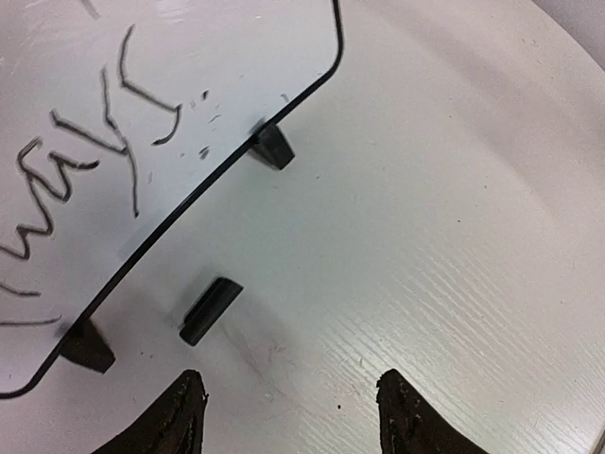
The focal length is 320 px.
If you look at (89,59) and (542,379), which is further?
(542,379)

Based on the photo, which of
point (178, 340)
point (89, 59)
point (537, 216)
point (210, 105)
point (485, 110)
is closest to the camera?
point (89, 59)

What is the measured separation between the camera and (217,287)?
0.552 ft

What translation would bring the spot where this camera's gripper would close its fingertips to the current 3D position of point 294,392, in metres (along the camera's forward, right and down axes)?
(0.065, 0.000, 0.042)

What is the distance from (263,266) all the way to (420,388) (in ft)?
0.389

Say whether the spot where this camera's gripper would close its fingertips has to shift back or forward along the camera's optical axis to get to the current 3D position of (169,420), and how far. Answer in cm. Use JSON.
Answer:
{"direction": "back", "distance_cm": 3.0}

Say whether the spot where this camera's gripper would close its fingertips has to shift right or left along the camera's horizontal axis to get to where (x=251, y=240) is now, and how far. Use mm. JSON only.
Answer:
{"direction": "left", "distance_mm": 24}

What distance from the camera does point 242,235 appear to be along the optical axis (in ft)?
0.597

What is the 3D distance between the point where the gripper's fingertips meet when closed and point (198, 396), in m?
0.031

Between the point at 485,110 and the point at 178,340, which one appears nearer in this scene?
the point at 178,340

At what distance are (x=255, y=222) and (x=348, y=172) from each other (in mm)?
66

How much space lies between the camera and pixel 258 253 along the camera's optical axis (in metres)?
0.180

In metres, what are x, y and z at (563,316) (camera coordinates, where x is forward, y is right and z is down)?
(0.182, 0.209, 0.074)

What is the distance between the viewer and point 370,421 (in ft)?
0.512

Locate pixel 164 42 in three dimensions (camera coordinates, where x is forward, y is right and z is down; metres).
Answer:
(0.105, -0.050, -0.069)

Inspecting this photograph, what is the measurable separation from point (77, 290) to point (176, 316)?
57 mm

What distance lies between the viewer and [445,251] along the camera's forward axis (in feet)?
0.619

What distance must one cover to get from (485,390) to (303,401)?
11.9cm

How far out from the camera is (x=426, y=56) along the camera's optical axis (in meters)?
0.239

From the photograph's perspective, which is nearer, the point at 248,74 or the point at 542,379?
the point at 248,74

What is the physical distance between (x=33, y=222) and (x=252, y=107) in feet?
0.391

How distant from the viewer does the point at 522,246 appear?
19.5 centimetres

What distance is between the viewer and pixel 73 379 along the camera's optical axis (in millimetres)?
147

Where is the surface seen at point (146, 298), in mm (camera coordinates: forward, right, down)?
(167, -84, 44)

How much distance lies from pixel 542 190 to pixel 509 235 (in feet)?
0.204

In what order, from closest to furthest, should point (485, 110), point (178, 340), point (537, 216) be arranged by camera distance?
point (178, 340) → point (537, 216) → point (485, 110)

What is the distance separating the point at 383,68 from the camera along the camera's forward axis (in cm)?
22.8
